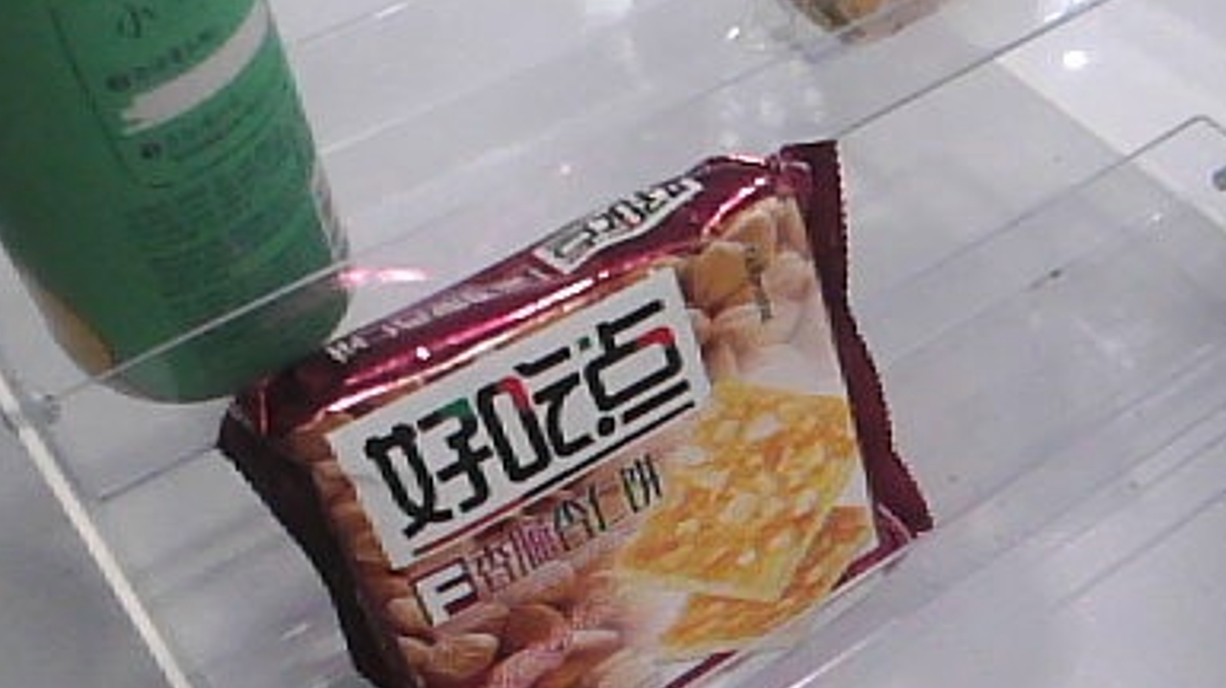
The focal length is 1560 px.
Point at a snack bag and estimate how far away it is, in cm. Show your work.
Position in the image: (590, 476)
Edges: (341, 612), (851, 324)
Apparent size = sqrt((851 - 341)^2 + (612 - 324)^2) = 586 px
True size: about 13.4 cm
Depth = focal length * true size / apparent size = 1560 * 13.4 / 586 = 35.7 cm
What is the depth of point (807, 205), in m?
0.355
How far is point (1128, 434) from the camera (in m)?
0.466
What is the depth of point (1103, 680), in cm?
41.3
